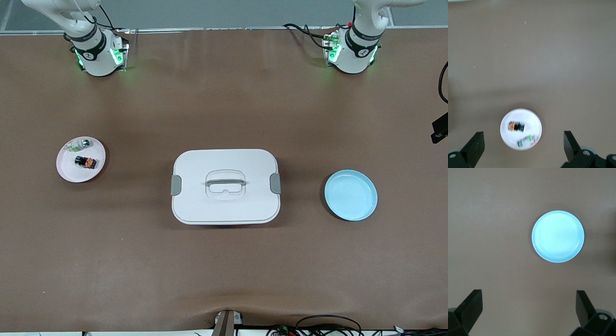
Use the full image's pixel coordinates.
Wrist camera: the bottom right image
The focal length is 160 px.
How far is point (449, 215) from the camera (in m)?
0.583
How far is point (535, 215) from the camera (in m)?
0.577
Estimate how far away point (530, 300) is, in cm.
61.5
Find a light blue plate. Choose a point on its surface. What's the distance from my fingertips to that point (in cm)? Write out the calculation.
Where the fingertips would meet: pixel (529, 299), depth ≈ 16.4 cm
Light blue plate: pixel (558, 236), depth ≈ 57.9 cm
Forward = object depth − fingertip depth = 57.9 − 16.4 = 41.5 cm
Right of the fingertips ≈ 7.9 cm
Down from the fingertips ≈ -6.9 cm
Distance = √(forward² + right² + down²) = √(41.5² + 7.9² + (-6.9)²) = 42.8 cm
